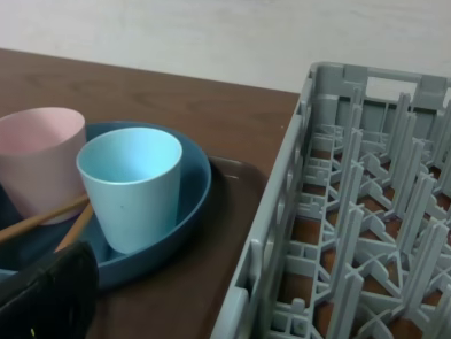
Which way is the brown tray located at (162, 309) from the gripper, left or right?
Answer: left
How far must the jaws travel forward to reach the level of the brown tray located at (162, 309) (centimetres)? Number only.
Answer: 11.9
